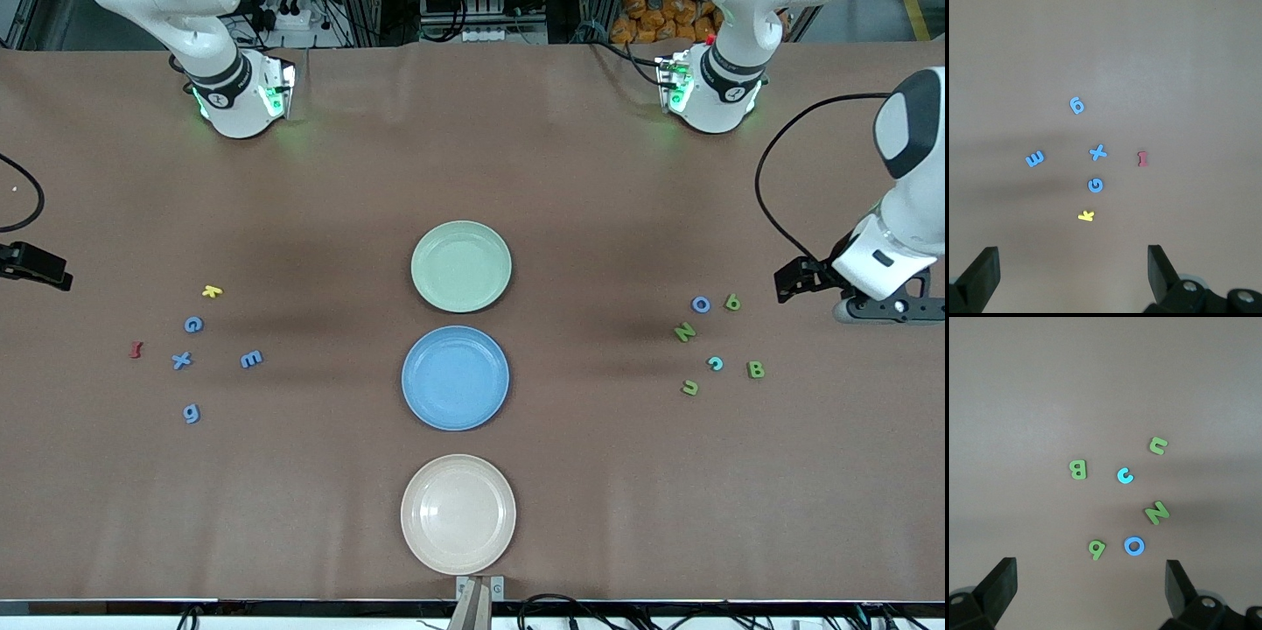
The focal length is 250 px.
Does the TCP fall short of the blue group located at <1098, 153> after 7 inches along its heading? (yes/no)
yes

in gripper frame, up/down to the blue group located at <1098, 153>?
up by 1.0 inches

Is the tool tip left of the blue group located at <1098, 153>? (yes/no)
yes

